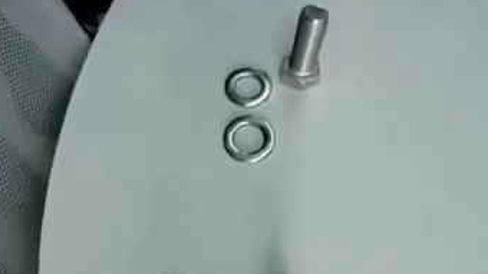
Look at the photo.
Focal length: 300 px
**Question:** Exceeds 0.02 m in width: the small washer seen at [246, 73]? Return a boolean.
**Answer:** true

